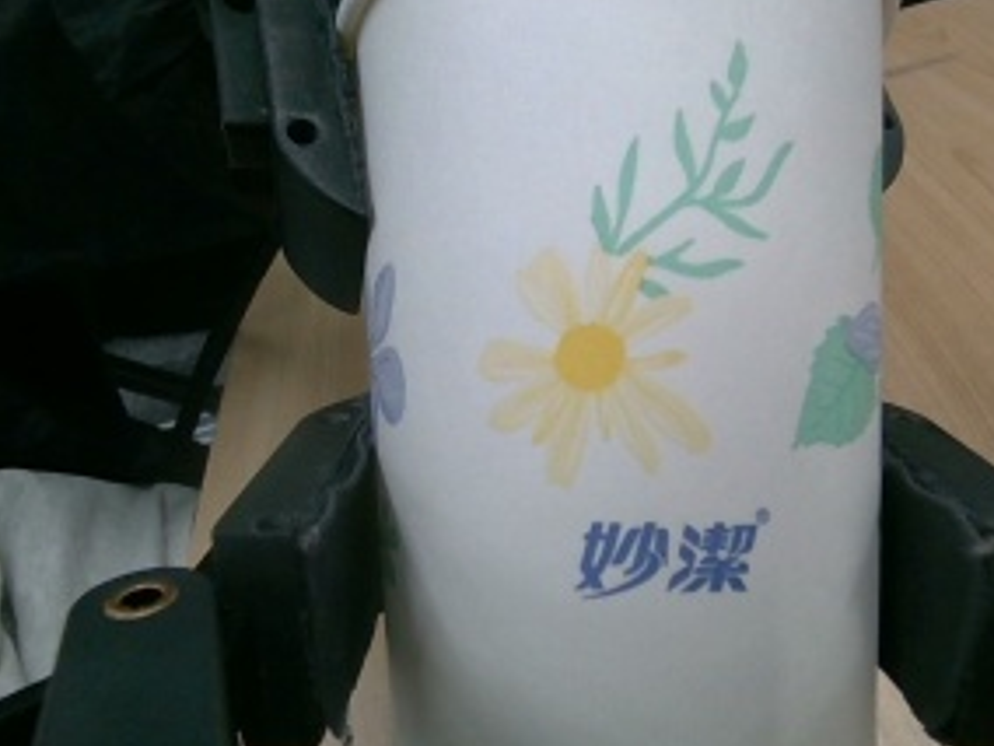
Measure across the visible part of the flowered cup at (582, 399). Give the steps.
Actual size ≈ 5.2 cm
Endpoints: (376, 399), (876, 399)
Size in pixels = 876 - 376 = 500 px
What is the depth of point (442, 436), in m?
0.076
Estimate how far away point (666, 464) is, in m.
0.071
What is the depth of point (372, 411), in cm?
8.7
